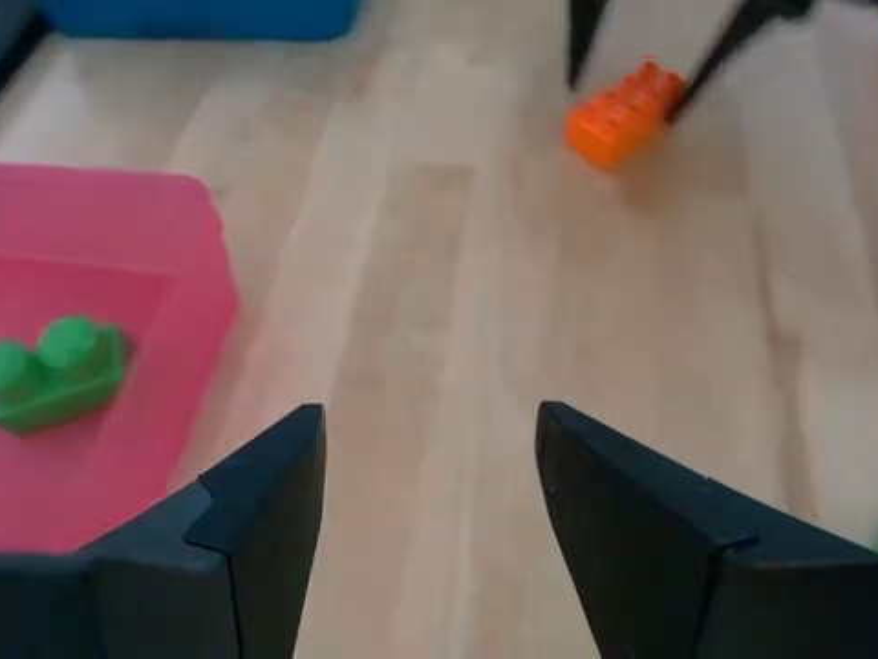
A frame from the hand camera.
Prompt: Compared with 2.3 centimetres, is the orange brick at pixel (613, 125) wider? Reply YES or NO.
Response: YES

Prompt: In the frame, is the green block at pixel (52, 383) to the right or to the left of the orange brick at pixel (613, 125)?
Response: left

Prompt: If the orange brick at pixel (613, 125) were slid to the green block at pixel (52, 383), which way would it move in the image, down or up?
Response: down

